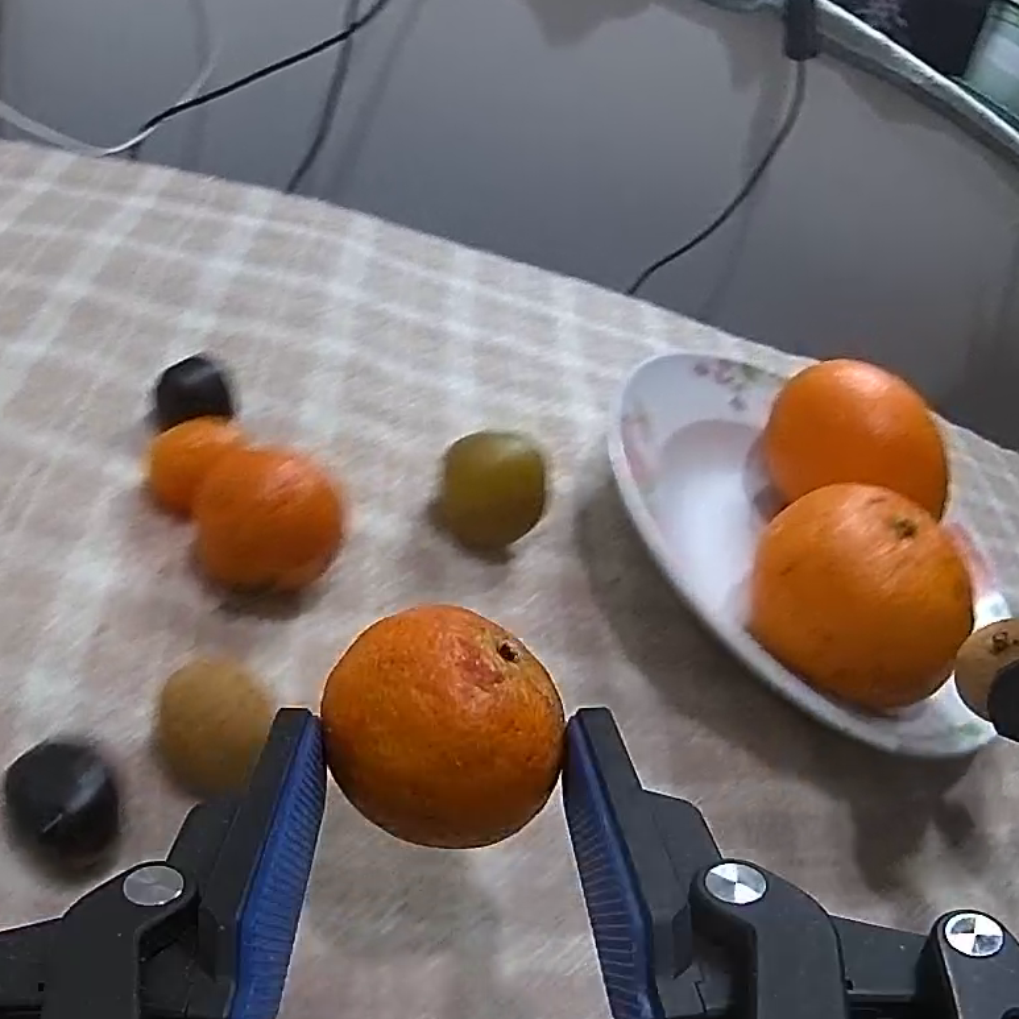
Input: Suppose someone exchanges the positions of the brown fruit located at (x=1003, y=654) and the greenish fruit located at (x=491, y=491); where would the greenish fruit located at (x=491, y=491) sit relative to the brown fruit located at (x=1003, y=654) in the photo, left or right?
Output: right
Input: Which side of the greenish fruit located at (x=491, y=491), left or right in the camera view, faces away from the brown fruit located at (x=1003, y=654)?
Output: left
